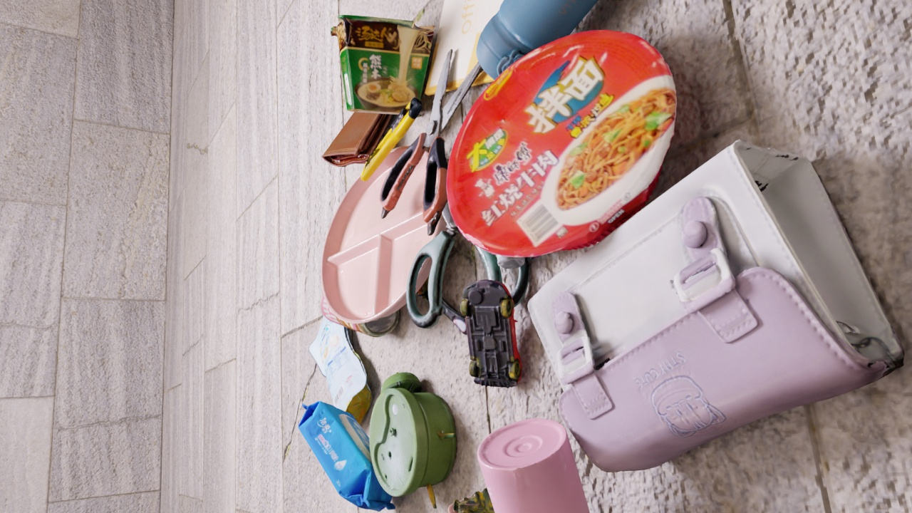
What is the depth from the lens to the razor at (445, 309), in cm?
73.8
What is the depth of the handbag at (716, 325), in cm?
41.7
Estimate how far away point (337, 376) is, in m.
0.938
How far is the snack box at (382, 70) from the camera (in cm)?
79.4
